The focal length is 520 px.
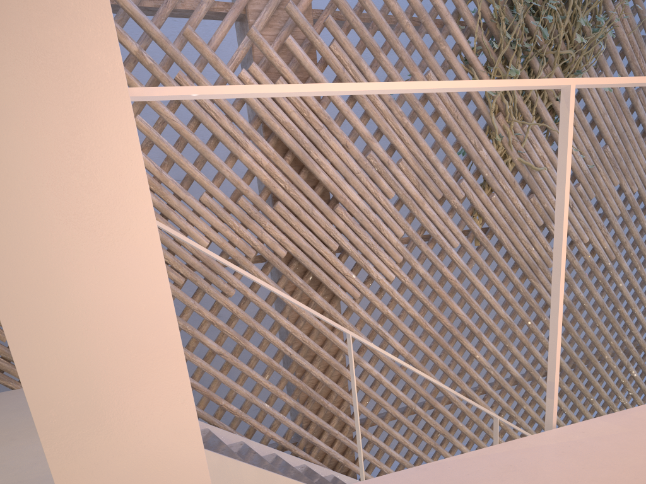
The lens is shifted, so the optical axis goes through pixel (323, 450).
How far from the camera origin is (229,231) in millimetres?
1823

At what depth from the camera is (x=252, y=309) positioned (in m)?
3.48

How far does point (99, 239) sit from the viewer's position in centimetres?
46

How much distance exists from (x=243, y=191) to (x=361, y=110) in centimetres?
206

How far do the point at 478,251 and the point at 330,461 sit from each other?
3.93 ft

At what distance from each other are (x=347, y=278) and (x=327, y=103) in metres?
0.62

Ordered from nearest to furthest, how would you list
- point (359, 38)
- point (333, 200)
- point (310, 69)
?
point (310, 69) → point (333, 200) → point (359, 38)

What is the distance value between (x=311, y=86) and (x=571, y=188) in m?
2.42

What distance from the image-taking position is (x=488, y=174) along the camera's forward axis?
88.5 inches

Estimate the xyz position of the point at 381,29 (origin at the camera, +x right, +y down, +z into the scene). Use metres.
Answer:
(0.21, -1.52, 1.88)

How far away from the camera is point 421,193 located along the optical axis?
214cm

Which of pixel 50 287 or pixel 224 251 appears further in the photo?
pixel 224 251

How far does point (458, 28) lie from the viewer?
6.57 feet

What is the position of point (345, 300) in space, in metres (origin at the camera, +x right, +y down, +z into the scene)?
(0.09, -0.61, 2.11)

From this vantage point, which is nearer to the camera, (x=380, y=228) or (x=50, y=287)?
(x=50, y=287)

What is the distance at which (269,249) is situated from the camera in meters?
2.09

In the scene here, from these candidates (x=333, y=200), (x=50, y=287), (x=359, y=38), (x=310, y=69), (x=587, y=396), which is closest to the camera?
(x=50, y=287)

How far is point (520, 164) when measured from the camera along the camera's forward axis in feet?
7.59

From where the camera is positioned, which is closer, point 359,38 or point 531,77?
point 531,77

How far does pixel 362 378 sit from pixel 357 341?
1584mm

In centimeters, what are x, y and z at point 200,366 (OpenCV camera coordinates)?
(-45, -31, 191)

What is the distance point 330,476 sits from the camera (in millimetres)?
2265

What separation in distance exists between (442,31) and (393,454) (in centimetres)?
172
